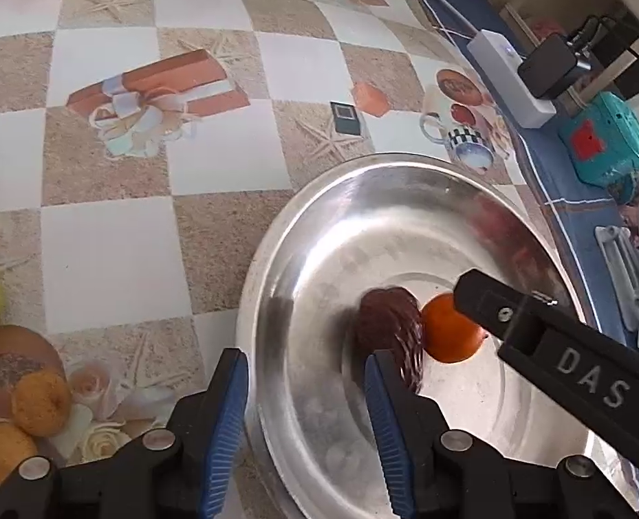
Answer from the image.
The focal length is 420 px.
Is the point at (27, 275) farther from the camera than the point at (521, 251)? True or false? false
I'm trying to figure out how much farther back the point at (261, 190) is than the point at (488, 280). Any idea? The point at (261, 190) sits 0.062 m further back.
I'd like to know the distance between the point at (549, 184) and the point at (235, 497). It comes to 0.331 m.
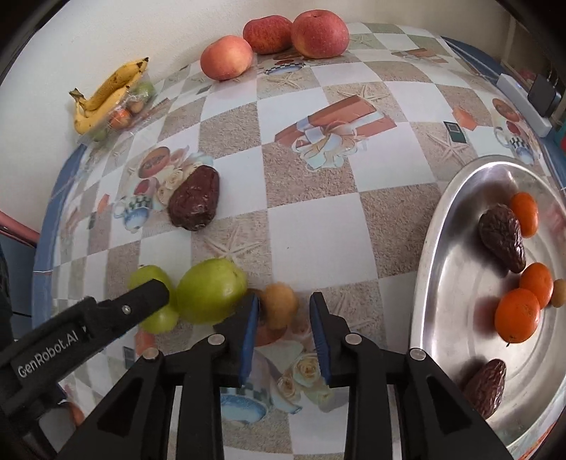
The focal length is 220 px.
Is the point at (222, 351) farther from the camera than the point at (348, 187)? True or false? false
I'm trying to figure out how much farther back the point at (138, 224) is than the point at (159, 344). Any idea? The point at (138, 224) sits 0.042 m further back.
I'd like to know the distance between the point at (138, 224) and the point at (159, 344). It comes to 0.118 m.
